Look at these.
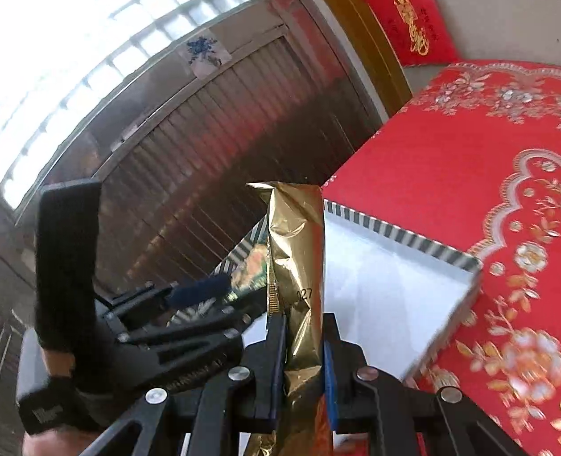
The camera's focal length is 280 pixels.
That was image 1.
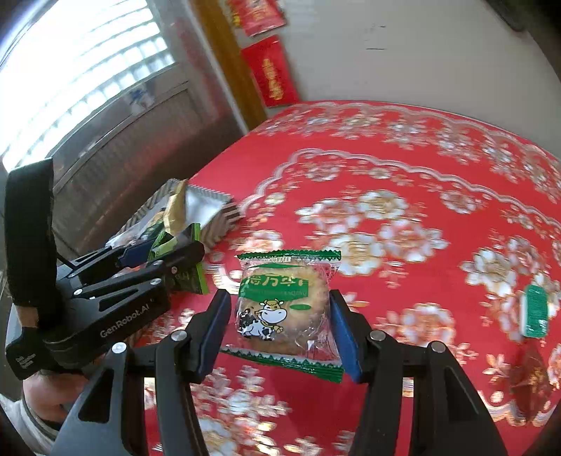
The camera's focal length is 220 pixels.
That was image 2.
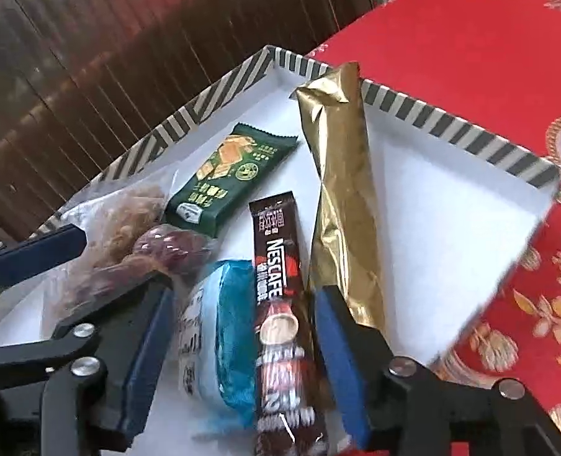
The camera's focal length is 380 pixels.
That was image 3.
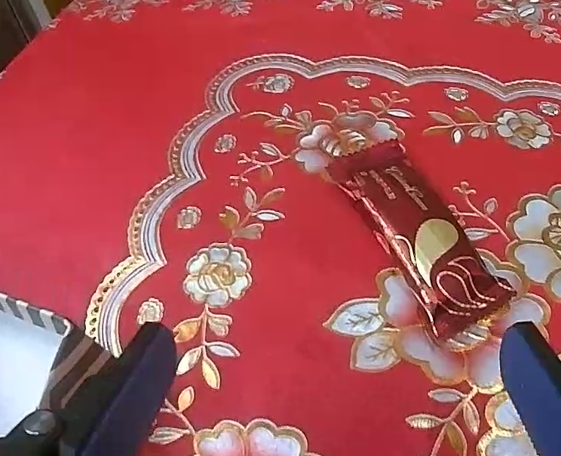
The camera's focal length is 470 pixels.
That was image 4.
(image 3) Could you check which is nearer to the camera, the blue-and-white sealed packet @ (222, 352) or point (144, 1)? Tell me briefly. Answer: The blue-and-white sealed packet @ (222, 352), I think.
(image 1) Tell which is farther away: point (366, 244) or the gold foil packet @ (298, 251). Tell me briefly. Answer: Point (366, 244), it's more distant.
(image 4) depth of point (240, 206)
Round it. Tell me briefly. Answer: I'd say 0.20 m.
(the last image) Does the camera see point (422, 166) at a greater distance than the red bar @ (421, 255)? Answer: Yes
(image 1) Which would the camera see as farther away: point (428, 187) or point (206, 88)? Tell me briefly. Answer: Farther: point (206, 88)
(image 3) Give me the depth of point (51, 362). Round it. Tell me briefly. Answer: 0.09 m.
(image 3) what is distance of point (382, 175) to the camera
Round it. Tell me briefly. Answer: Approximately 0.21 m.
